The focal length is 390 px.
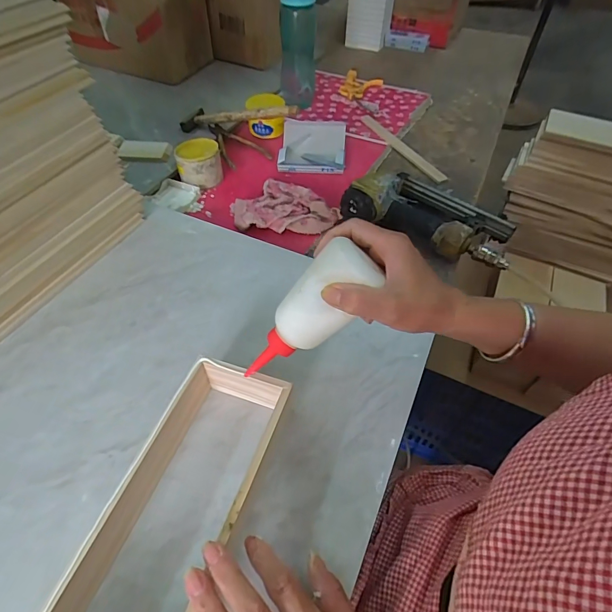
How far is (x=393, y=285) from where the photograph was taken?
1.023 feet

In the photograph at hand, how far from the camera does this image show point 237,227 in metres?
0.629

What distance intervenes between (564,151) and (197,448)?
836 mm

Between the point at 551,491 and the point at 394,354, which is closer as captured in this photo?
the point at 551,491

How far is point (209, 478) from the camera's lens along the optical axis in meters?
0.371

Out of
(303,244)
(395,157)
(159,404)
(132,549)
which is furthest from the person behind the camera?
(395,157)

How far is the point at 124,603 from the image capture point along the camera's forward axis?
310mm

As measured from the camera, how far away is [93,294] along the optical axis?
0.517 meters

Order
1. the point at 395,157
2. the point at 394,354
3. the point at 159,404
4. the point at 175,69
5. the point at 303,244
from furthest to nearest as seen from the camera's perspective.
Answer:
1. the point at 175,69
2. the point at 395,157
3. the point at 303,244
4. the point at 394,354
5. the point at 159,404

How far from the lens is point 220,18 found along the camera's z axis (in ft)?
3.333

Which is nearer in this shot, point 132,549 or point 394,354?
point 132,549

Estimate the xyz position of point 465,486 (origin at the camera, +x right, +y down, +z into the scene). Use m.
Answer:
(0.168, 0.191, 0.411)

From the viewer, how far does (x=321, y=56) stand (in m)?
1.107

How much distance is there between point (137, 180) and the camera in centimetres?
69.3

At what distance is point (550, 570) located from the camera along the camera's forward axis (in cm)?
15.0

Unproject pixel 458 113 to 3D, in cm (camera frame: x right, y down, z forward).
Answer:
(35.5, -44.8, 90.2)

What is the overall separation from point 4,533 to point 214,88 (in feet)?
3.245

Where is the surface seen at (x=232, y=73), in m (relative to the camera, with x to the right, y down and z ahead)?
(-0.196, -0.620, 1.034)

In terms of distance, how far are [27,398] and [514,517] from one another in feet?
1.531

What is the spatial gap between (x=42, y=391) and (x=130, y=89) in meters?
0.831

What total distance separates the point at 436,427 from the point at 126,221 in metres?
0.817

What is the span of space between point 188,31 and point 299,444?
1.088 meters

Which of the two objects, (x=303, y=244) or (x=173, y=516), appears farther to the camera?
(x=303, y=244)
